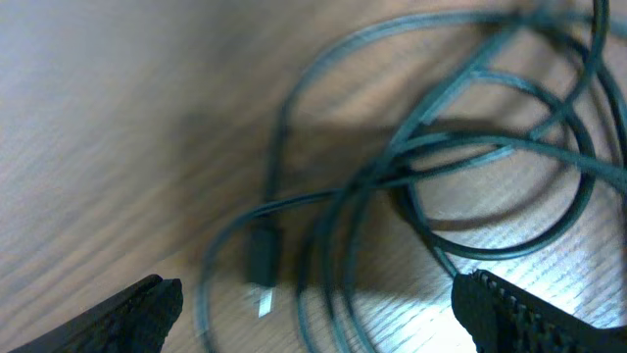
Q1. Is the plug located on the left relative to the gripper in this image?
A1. Yes.

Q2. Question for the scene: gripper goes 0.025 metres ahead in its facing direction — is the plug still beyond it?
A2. Yes.

